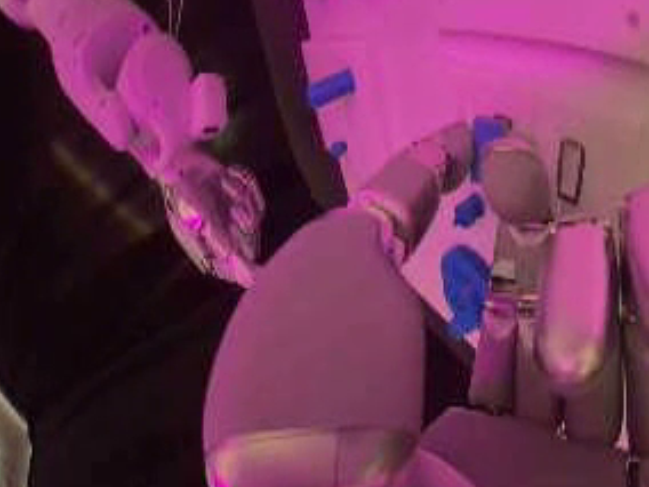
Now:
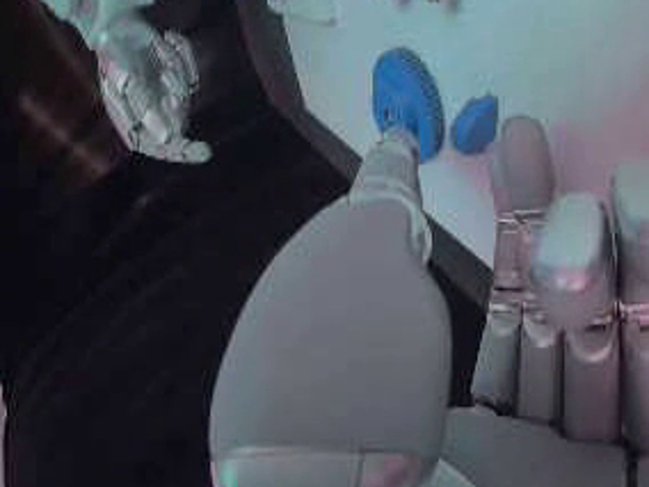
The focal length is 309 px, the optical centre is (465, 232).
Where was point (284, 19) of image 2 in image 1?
[339, 157]
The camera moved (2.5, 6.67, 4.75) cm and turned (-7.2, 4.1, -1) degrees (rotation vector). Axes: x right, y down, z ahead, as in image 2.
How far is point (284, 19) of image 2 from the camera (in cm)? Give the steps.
Match in image 1: (339, 157)
Lens distortion: too large to triangulate
Depth ~ 26.1 cm
